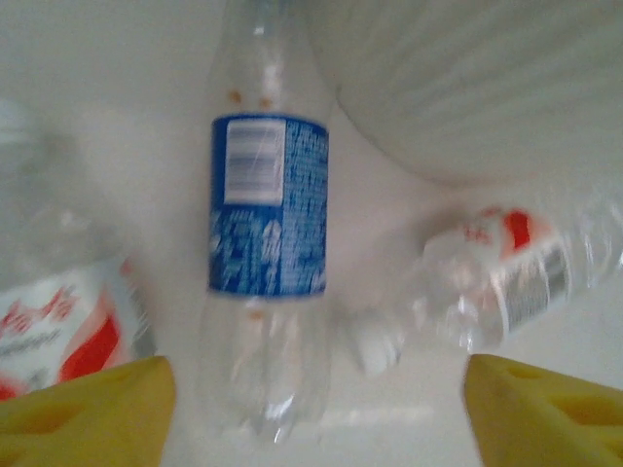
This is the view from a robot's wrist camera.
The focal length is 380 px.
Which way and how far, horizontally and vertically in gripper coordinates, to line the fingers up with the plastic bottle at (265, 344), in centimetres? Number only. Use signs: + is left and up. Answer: [+2, -5]
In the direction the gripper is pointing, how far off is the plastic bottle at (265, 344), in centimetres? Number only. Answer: 6
